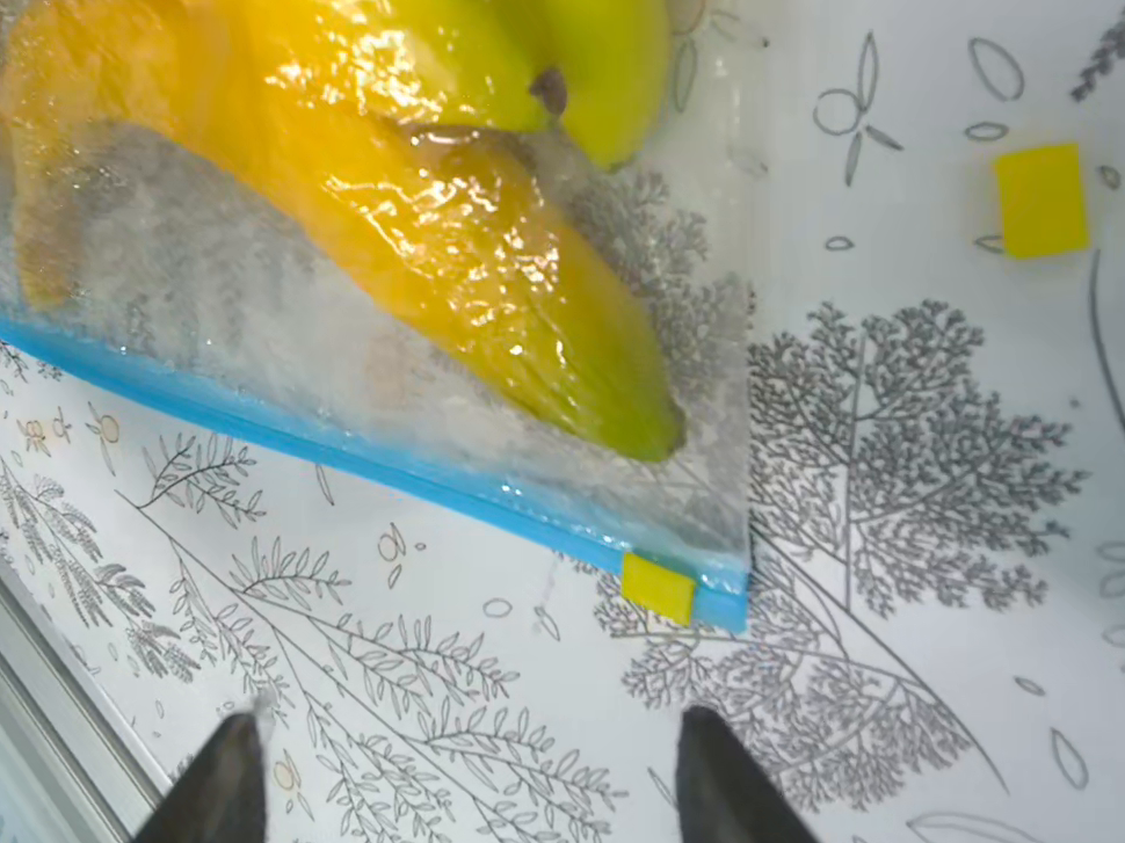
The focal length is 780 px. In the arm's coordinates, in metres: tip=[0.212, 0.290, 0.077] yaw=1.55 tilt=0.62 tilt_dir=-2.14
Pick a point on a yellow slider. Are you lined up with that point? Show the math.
Yellow slider: at (659, 588)
Spot straight below the gripper: (630, 558)
Error right in the picture ≈ 0.006 m
Error up in the picture ≈ -0.003 m
Picture right, in the arm's axes = (cos(yaw), sin(yaw)) = (cos(1.55), sin(1.55)) = (0.021, 1.000)
Picture up, in the arm's axes = (-sin(yaw), cos(yaw)) = (-1.000, 0.021)
Move = error right × picture right + error up × picture up = 0.006 × (0.021, 1.000) + (-0.003) × (-1.000, 0.021) = (0.003, 0.006) m
New position = tip + move = (0.212, 0.290) + (0.003, 0.006) = (0.215, 0.296) m
Distance to move = √(0.003² + 0.006²) = 0.007 m
Lined up (within 0.02 m)? 0.007 < 0.02, so yes
